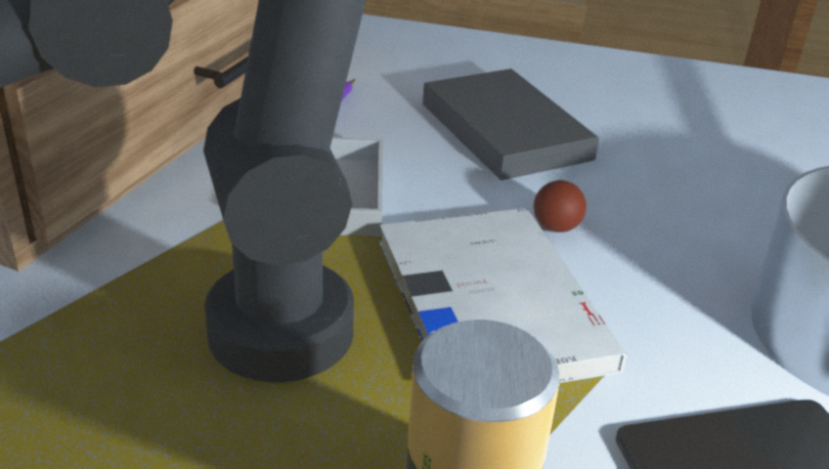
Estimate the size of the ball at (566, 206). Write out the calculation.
True size ~ 4.2 cm
Opposite edges: (533, 206), (586, 206)
Size in the image = 586 - 533 = 53 px
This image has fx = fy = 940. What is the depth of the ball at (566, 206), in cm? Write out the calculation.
Depth = focal length * true size / size in the image = 940 * 4.2 / 53 = 74.5 cm
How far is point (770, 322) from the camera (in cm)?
65.4
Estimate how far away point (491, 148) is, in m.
0.836
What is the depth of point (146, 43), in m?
0.530
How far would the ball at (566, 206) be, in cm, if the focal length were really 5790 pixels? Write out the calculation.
Depth = focal length * true size / size in the image = 5790 * 4.2 / 53 = 458.8 cm
